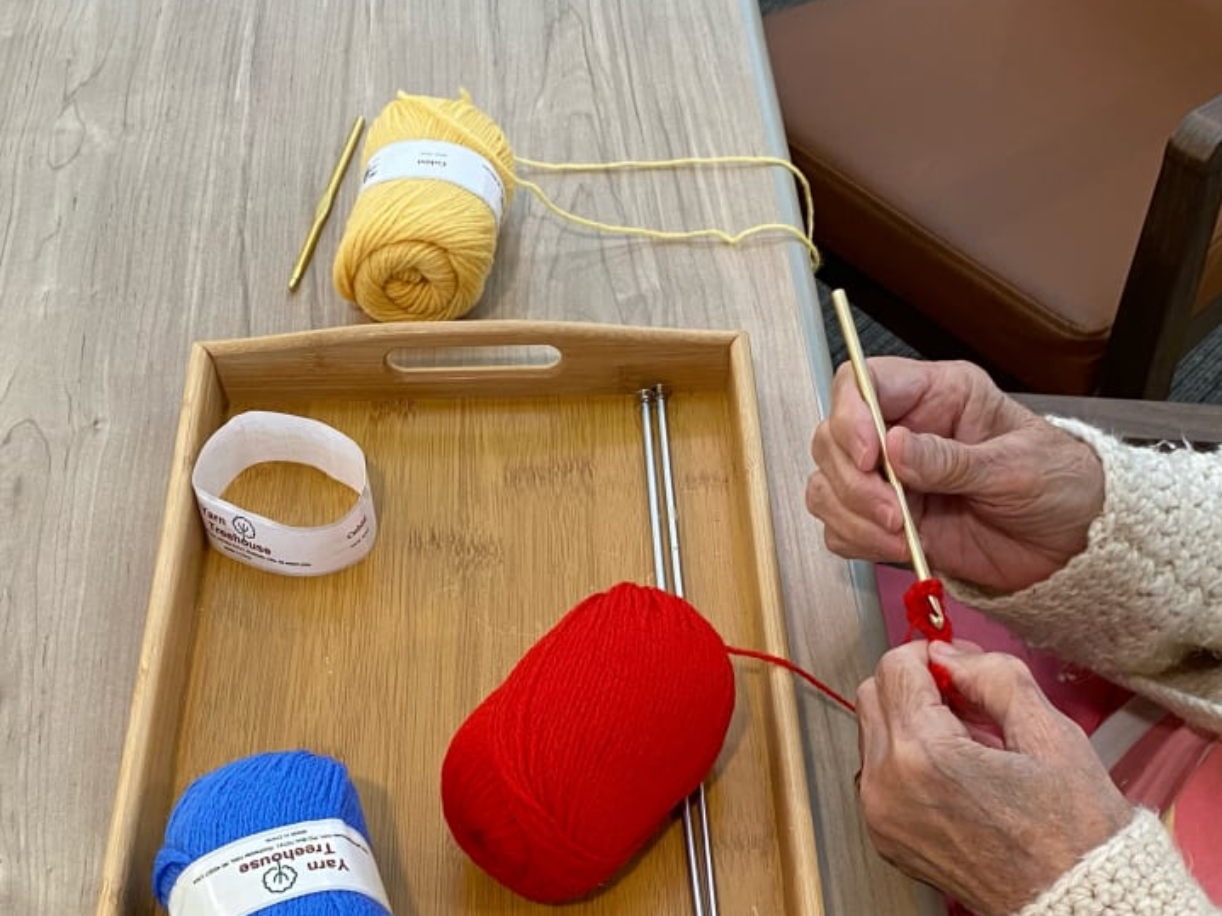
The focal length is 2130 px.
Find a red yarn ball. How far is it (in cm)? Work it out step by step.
Pixel: (588, 741)
Endpoints: (486, 870), (697, 612)
Size in the image = √((697 - 486)² + (870 - 612)²) = 333 px
True size ≈ 13.2 cm
Depth = focal length × true size / size in the image = 2130 × 13.2 / 333 = 84.4 cm
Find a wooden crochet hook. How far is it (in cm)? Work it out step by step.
Pixel: (882, 447)
Endpoints: (838, 288), (940, 627)
Size in the image = √((940 - 838)² + (627 - 288)²) = 354 px
True size ≈ 15.3 cm
Depth = focal length × true size / size in the image = 2130 × 15.3 / 354 = 92.1 cm
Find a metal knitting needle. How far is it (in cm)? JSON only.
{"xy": [699, 797], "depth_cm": 89.4}
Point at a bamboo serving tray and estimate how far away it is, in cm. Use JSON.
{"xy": [396, 702], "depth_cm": 92.2}
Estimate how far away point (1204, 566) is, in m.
0.938
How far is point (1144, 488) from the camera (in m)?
0.926
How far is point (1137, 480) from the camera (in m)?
0.926
